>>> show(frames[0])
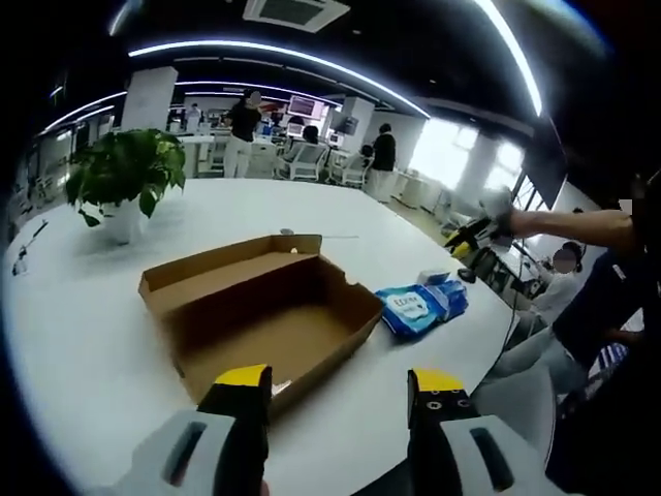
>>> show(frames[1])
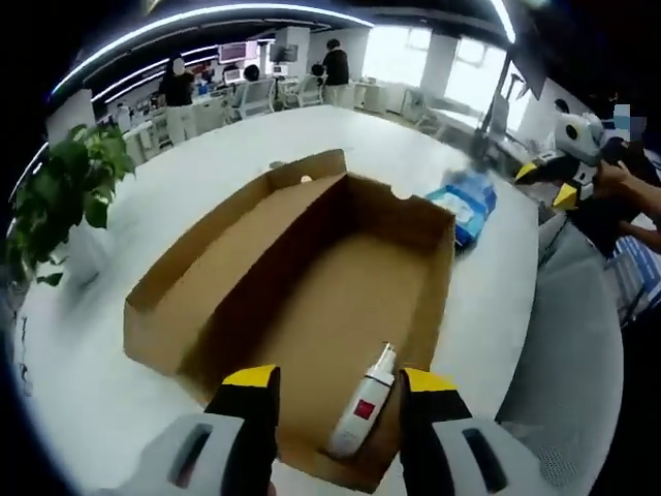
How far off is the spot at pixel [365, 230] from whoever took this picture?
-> 1 foot
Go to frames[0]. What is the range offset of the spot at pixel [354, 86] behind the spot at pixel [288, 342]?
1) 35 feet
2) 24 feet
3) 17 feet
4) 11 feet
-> 4
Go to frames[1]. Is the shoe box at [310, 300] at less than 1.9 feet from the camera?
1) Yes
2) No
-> 1
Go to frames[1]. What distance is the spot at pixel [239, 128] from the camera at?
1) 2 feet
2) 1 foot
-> 1
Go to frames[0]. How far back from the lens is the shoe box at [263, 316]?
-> 1 foot
